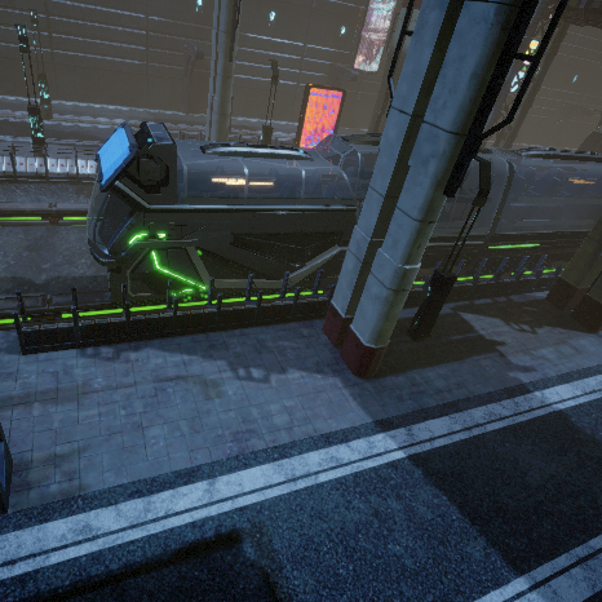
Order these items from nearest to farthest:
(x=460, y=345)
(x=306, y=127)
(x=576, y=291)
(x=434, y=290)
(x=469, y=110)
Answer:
(x=469, y=110) < (x=434, y=290) < (x=460, y=345) < (x=576, y=291) < (x=306, y=127)

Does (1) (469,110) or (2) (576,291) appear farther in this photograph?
(2) (576,291)

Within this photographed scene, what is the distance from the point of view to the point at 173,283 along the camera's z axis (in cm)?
1248

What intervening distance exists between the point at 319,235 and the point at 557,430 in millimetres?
8596

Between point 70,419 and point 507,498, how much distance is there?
31.9ft

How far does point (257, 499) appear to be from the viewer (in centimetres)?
820

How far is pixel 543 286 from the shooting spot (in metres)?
18.1

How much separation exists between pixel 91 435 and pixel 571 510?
10.6 meters

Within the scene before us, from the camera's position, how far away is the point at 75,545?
6855mm

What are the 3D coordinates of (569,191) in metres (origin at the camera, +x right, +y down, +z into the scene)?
(11.64, -4.78, 18.57)

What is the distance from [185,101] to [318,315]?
83.1 ft

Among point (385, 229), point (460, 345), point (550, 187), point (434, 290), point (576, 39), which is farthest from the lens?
point (576, 39)

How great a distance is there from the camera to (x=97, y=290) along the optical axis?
14.0 metres

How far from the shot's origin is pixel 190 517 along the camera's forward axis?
7.64 meters

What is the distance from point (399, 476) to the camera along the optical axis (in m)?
9.34

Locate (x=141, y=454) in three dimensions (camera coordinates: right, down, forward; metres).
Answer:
(-3.30, 3.14, 8.41)

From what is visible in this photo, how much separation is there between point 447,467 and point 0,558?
29.0 feet

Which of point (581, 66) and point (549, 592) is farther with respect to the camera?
point (581, 66)

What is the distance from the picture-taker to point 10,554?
258 inches

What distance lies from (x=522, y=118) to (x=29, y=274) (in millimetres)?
30513

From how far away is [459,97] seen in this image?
754cm

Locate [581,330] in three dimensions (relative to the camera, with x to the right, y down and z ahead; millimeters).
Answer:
(10616, 1082, 16285)
